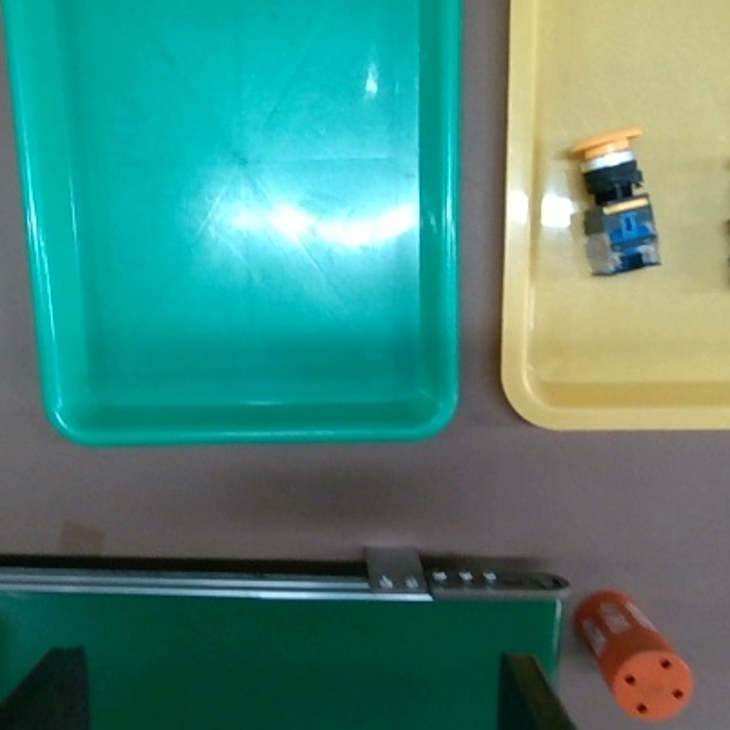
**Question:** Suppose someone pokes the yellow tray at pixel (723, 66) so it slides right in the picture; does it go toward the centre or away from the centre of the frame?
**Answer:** away from the centre

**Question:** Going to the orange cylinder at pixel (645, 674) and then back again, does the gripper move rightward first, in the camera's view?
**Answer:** yes

